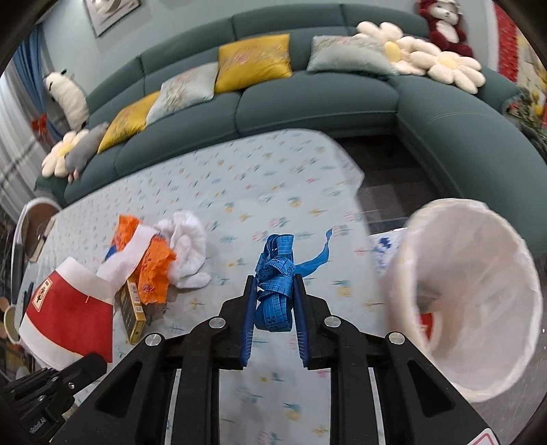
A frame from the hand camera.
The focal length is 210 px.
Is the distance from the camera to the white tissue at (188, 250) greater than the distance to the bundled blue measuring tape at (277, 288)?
Yes

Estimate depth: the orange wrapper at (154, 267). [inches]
The estimated depth of the orange wrapper at (154, 267) from the camera is 7.6 inches.

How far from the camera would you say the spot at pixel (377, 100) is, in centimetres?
The spot at pixel (377, 100) appears at a camera distance of 67.1 centimetres.

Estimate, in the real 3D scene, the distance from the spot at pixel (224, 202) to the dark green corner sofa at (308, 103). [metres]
In the real scene, the spot at pixel (224, 202) and the dark green corner sofa at (308, 103) are separated by 0.629 metres, point to point.

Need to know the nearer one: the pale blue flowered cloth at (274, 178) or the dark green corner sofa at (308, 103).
Of the pale blue flowered cloth at (274, 178) and the dark green corner sofa at (308, 103), nearest the camera position is the pale blue flowered cloth.

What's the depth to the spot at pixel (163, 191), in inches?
The camera is separated from the spot at pixel (163, 191) by 15.3 inches.

